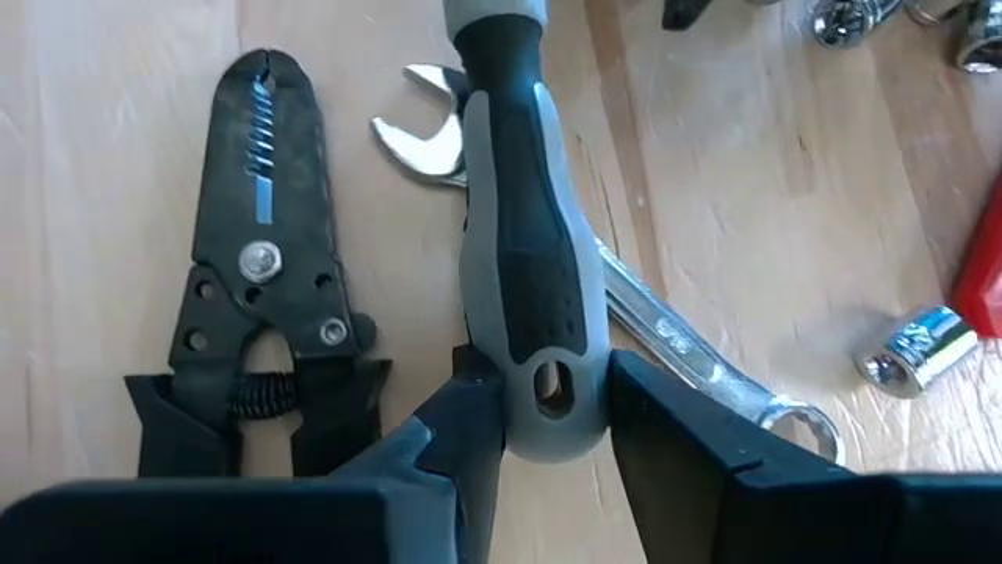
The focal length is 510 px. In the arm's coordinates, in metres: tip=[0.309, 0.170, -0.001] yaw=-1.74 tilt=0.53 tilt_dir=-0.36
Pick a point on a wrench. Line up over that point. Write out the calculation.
Wrench: at (689, 353)
Going straight down, the gripper lands at: (560, 370)
Error right in the picture ≈ 0.035 m
Error up in the picture ≈ 0.004 m
Picture right, in the arm's axes = (cos(yaw), sin(yaw)) = (cos(-1.74), sin(-1.74)) = (-0.168, -0.986)
Picture up, in the arm's axes = (-sin(yaw), cos(yaw)) = (0.986, -0.168)
Move = error right * picture right + error up * picture up = 0.035 * (-0.168, -0.986) + 0.004 * (0.986, -0.168) = (-0.002, -0.035) m
New position = tip + move = (0.309, 0.170) + (-0.002, -0.035) = (0.307, 0.135) m
Distance to move = sqrt((-0.002)^2 + (-0.035)^2) = 0.035 m
Lined up to begin with (within 0.02 m)? 0.035 >= 0.02, so no
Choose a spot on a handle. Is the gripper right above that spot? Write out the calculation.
Handle: at (525, 267)
Going straight down, the gripper lands at: (560, 370)
Error right in the picture ≈ -0.009 m
Error up in the picture ≈ 0.020 m
Picture right, in the arm's axes = (cos(yaw), sin(yaw)) = (cos(-1.74), sin(-1.74)) = (-0.168, -0.986)
Picture up, in the arm's axes = (-sin(yaw), cos(yaw)) = (0.986, -0.168)
Move = error right * picture right + error up * picture up = -0.009 * (-0.168, -0.986) + 0.020 * (0.986, -0.168) = (0.021, 0.006) m
New position = tip + move = (0.309, 0.170) + (0.021, 0.006) = (0.330, 0.176) m
Distance to move = sqrt(0.021^2 + 0.006^2) = 0.022 m
Lined up (within 0.02 m)? 0.022 >= 0.02, so no
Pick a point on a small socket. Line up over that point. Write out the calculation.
Small socket: at (916, 345)
Going straight down, the gripper lands at: (560, 370)
Error right in the picture ≈ 0.090 m
Error up in the picture ≈ 0.006 m
Picture right, in the arm's axes = (cos(yaw), sin(yaw)) = (cos(-1.74), sin(-1.74)) = (-0.168, -0.986)
Picture up, in the arm's axes = (-sin(yaw), cos(yaw)) = (0.986, -0.168)
Move = error right * picture right + error up * picture up = 0.090 * (-0.168, -0.986) + 0.006 * (0.986, -0.168) = (-0.009, -0.090) m
New position = tip + move = (0.309, 0.170) + (-0.009, -0.090) = (0.300, 0.080) m
Distance to move = sqrt((-0.009)^2 + (-0.090)^2) = 0.090 m
Lined up to begin with (within 0.02 m)? 0.090 >= 0.02, so no
